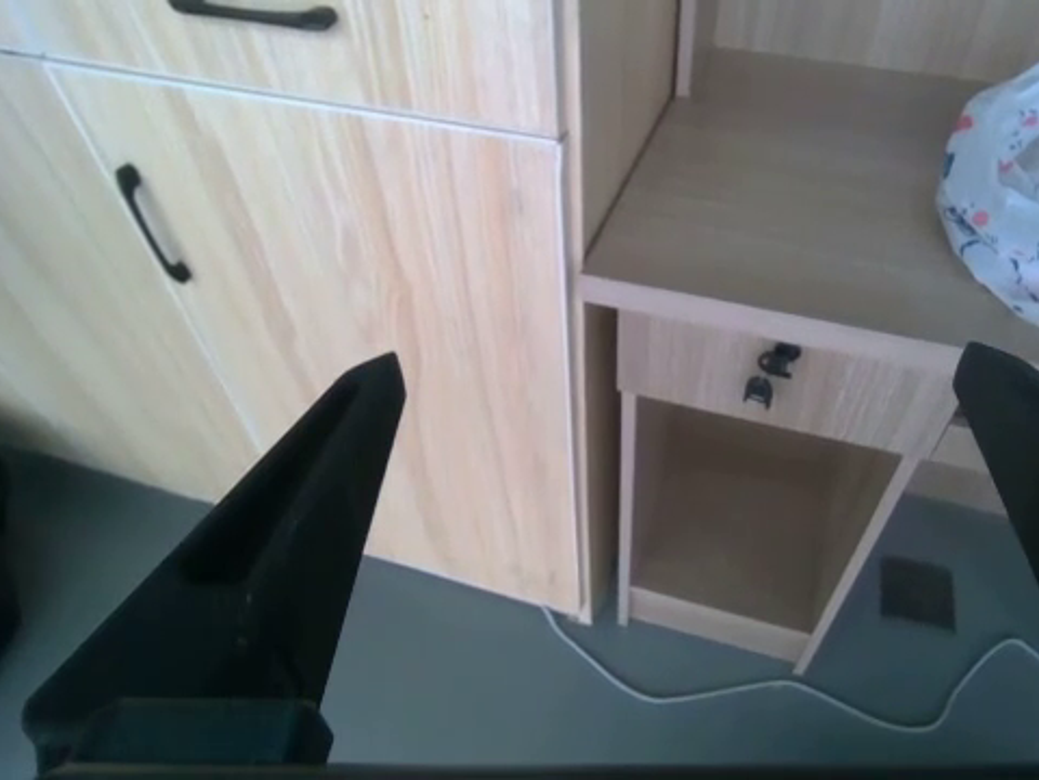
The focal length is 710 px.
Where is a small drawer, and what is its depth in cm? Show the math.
Position in the image: (853, 399)
Opposite edges: (620, 348), (948, 419)
Size in the image = √((948 - 620)² + (419 - 348)²) = 336 px
Physical size ≈ 28.5 cm
Depth = focal length · physical size / size in the image = 710 · 28.5 / 336 = 60.2 cm
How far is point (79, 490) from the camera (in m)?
1.180
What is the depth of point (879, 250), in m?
0.600
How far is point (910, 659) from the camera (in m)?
1.046
